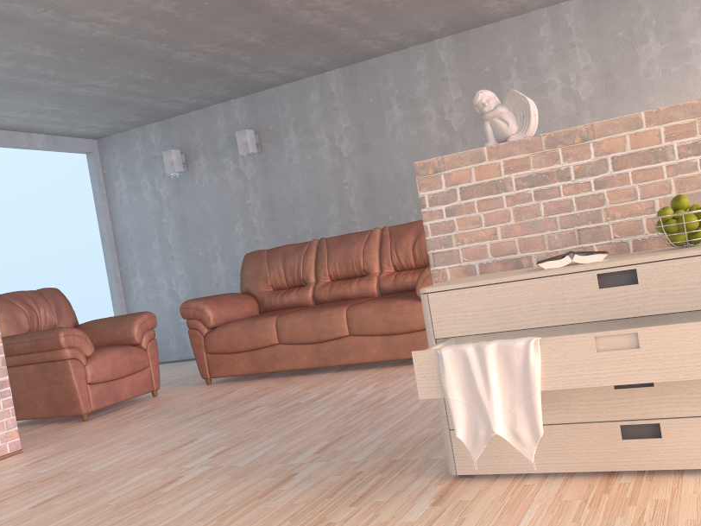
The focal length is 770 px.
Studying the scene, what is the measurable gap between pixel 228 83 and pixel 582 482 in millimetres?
5422

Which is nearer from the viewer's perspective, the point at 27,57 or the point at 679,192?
the point at 679,192

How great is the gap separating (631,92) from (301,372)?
3.29 metres

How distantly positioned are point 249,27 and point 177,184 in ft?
8.99

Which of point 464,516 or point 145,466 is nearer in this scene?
point 464,516

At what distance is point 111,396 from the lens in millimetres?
5082

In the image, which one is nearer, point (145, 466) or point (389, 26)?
point (145, 466)

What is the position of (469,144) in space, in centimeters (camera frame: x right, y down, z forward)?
(100, -99, 649)

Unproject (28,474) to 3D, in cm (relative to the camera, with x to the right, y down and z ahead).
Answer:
(-150, 99, 352)

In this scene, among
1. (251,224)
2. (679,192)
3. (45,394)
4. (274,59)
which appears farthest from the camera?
(251,224)

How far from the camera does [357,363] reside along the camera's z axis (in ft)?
16.8

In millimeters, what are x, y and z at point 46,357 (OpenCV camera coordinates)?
(-1944, 601, 4848)

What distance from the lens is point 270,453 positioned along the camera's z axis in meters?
3.17

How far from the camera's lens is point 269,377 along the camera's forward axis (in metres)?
5.54

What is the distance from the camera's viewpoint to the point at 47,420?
5.22 metres

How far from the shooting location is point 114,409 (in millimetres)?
5196

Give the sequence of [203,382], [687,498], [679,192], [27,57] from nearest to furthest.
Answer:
[687,498]
[679,192]
[27,57]
[203,382]

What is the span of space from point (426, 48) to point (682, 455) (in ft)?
16.7

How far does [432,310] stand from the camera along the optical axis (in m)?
2.38

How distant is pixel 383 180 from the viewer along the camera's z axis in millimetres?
6838

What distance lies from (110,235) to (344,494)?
6366 mm

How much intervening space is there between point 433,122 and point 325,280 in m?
1.74

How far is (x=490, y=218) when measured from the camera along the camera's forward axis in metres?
2.74
